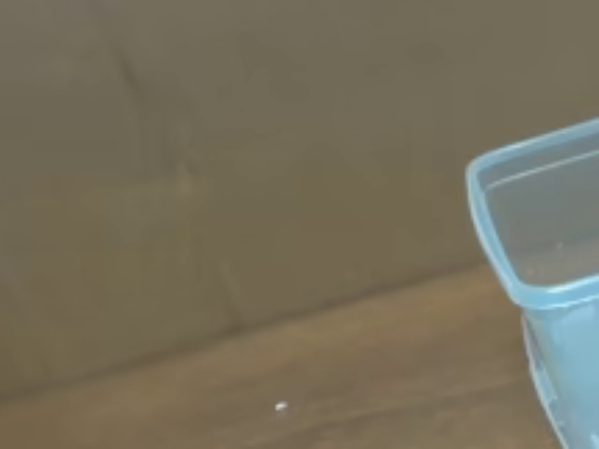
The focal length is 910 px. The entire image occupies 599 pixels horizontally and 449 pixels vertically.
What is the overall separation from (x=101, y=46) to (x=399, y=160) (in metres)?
0.204

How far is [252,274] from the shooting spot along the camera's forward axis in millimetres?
648

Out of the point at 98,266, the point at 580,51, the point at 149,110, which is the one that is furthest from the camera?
the point at 98,266

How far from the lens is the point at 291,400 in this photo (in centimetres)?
54.5

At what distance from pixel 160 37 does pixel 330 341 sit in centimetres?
22.3

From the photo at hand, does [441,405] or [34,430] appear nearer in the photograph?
[441,405]

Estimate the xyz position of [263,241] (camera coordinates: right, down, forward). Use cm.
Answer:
(-2.4, 1.3, 63.9)

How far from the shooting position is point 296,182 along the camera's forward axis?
0.621 m

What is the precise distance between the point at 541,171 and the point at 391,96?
0.149 m

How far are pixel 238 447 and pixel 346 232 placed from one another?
0.182m

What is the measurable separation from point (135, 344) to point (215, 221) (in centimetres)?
11.8

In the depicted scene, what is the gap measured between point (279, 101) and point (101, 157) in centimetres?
12.7

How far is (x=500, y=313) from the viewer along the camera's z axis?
0.555 m

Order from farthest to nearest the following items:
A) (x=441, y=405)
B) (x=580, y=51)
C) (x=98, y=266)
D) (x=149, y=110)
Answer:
(x=98, y=266) > (x=149, y=110) > (x=580, y=51) > (x=441, y=405)

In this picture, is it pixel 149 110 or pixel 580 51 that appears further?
pixel 149 110

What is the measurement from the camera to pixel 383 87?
593 millimetres

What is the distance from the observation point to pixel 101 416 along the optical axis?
24.30 inches

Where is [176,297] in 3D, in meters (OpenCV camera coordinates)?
(-0.087, 0.053, 0.660)

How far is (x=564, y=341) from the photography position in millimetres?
331

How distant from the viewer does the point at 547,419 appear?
0.434 metres

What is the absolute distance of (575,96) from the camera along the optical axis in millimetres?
583

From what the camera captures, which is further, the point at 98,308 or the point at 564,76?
the point at 98,308

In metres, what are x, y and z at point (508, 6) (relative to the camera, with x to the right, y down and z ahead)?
(0.131, -0.134, 0.567)
